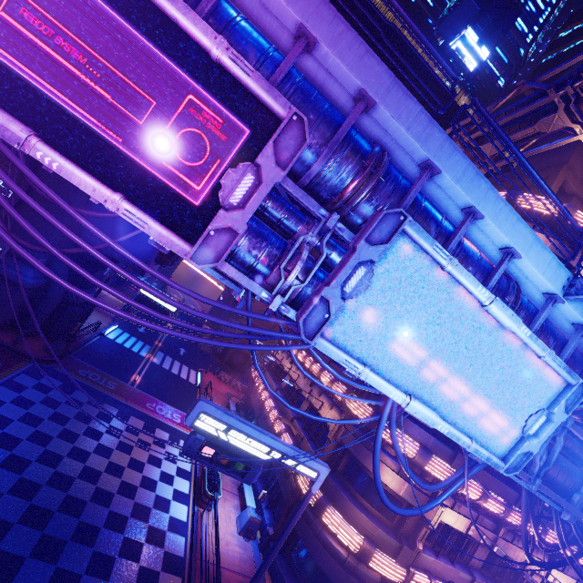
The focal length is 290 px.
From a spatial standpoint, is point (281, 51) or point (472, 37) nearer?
point (281, 51)

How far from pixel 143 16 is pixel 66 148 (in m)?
2.23

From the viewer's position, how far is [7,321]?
1870 cm

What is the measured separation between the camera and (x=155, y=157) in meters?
4.65

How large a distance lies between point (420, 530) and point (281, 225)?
49.0 feet

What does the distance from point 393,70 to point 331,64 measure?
3197 inches

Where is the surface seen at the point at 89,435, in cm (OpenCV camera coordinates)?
(-1069, 765, 1544)

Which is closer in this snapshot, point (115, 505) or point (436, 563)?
point (115, 505)

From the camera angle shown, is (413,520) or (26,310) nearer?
(413,520)

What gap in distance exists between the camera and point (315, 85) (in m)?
6.28

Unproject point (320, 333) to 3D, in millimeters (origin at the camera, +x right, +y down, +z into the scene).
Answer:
(557, 822, 5656)

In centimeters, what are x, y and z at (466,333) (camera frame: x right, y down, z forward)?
(390, 94, 648)

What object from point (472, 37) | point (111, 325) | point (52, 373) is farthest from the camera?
point (472, 37)

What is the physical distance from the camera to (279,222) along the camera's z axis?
7.22 m

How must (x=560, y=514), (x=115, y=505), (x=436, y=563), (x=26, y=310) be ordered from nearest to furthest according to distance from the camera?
1. (x=560, y=514)
2. (x=115, y=505)
3. (x=436, y=563)
4. (x=26, y=310)

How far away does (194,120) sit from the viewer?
4629mm

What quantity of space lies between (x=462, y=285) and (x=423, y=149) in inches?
115

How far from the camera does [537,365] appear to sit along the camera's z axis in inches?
278

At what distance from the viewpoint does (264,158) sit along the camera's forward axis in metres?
4.78

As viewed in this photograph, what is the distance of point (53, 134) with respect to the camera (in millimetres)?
4348

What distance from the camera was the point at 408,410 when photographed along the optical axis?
6.43 metres

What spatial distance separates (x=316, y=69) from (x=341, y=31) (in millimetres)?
757

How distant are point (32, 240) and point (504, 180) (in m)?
31.3
